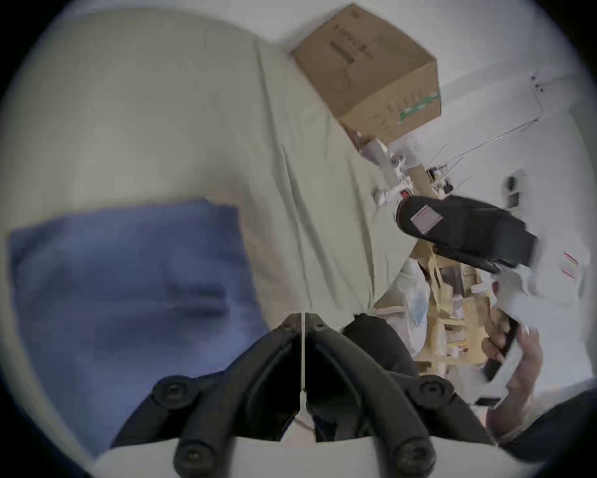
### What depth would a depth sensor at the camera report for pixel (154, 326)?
Roughly 10.6 centimeters.

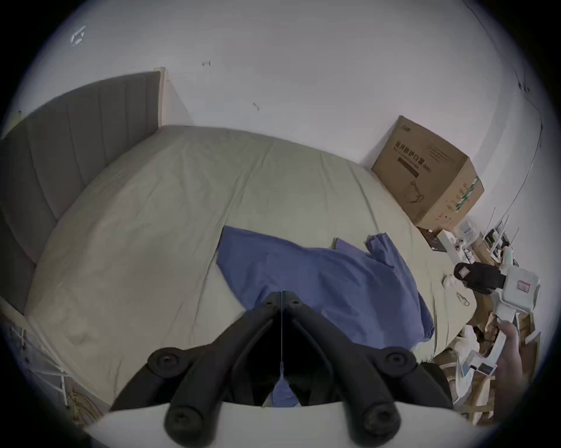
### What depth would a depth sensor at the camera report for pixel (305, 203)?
Roughly 51.0 centimeters.

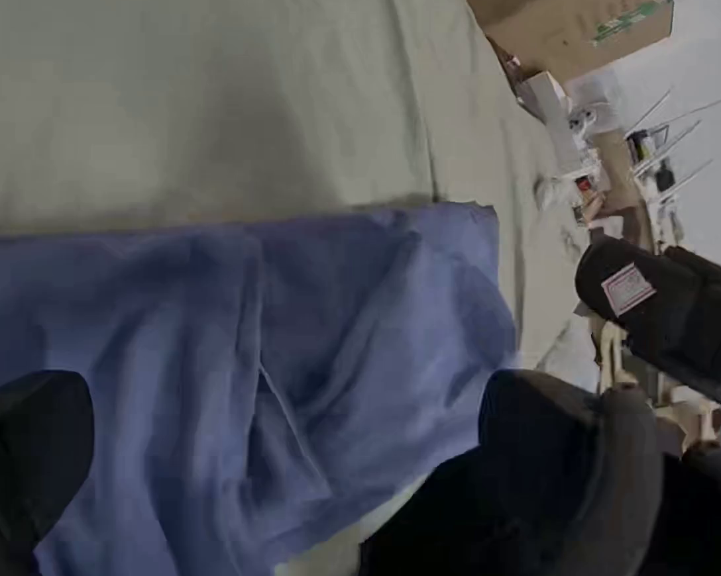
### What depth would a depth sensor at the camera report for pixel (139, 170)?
Roughly 13.6 centimeters.

